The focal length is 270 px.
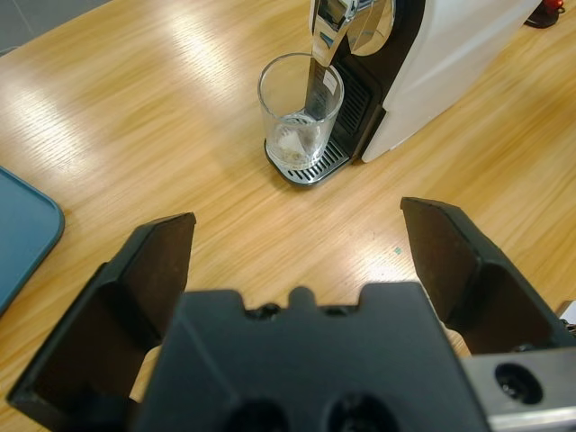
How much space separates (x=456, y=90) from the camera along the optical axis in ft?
0.993

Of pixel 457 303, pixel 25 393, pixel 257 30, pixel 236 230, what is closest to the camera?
pixel 25 393

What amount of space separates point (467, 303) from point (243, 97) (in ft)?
1.145

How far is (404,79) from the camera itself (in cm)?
19.3

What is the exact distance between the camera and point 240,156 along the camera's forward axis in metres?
0.324

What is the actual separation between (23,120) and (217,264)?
0.993ft

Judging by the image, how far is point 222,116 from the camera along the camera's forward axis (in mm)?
336

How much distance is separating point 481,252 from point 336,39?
0.172m

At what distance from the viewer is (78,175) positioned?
0.995 feet

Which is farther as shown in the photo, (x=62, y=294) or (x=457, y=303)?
(x=62, y=294)

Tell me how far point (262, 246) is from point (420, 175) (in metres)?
0.215

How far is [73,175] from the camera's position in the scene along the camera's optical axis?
11.93 inches

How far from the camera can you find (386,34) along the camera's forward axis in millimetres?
171

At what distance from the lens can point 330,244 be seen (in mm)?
303

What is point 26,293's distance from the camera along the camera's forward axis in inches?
10.55

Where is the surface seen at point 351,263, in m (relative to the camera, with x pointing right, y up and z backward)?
(0.064, -0.033, -0.299)

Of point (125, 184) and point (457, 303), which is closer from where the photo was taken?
point (457, 303)

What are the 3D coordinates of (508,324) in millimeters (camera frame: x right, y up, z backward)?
(58, -24, -71)

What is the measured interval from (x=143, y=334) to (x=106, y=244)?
0.834ft

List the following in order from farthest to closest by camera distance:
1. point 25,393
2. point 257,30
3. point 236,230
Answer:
1. point 257,30
2. point 236,230
3. point 25,393

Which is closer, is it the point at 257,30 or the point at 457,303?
the point at 457,303

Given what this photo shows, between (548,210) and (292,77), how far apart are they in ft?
1.160

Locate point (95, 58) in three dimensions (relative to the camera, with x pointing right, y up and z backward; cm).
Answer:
(-26.1, 23.0, -34.6)
